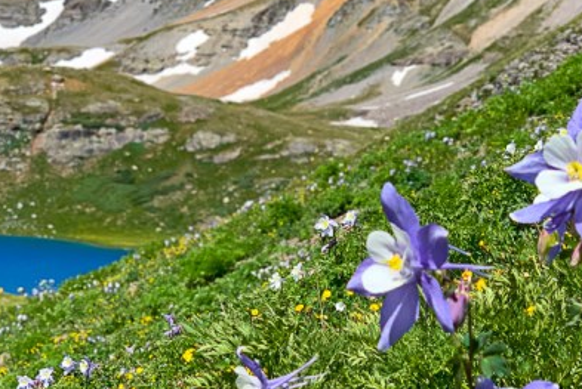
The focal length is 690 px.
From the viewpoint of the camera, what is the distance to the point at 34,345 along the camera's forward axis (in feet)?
45.5

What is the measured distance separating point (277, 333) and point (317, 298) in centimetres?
260

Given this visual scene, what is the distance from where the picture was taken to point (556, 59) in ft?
77.8

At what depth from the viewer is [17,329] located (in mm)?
16548

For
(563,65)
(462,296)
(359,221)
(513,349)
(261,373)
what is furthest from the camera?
(563,65)

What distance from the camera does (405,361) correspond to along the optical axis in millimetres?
3523

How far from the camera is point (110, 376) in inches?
304

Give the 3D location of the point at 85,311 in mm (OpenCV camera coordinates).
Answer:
(-4532, 2583, 15175)

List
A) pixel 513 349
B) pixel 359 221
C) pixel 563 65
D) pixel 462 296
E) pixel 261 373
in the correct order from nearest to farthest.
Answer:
pixel 462 296
pixel 261 373
pixel 513 349
pixel 359 221
pixel 563 65

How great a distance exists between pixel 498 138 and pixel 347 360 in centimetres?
998

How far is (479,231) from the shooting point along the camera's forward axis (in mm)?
7276

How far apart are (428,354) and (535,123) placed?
431 inches

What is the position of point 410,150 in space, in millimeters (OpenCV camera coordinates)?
(2737, -1002, 15877)

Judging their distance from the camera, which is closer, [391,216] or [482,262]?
[391,216]

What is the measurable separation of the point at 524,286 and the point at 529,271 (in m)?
0.97

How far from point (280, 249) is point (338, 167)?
6.62 metres

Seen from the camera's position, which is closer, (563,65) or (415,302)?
(415,302)

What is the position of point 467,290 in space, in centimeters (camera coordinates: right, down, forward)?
(47, 26, 183)

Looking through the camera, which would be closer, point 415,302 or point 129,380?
point 415,302

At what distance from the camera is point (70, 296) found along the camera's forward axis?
58.0 ft

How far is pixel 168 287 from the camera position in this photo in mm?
12856

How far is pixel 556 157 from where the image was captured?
1.72 metres

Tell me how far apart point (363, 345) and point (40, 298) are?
16905 millimetres
